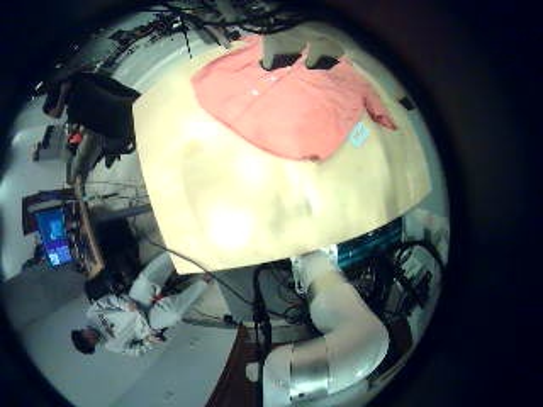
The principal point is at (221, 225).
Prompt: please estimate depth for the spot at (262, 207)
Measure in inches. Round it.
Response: It's roughly 11in from the lens.

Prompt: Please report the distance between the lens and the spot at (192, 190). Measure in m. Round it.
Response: Roughly 0.34m from the viewpoint.

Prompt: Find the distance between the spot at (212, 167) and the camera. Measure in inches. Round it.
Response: It's 12in away.

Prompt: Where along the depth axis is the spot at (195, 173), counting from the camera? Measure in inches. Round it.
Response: The depth is 13in.

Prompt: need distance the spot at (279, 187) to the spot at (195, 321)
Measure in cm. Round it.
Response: Around 215cm.

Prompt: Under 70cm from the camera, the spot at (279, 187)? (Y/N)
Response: Y.

